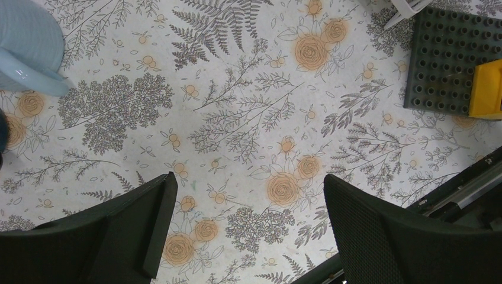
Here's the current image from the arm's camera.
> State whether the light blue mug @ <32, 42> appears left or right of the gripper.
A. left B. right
A.
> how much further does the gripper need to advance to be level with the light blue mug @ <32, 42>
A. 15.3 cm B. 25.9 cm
A.
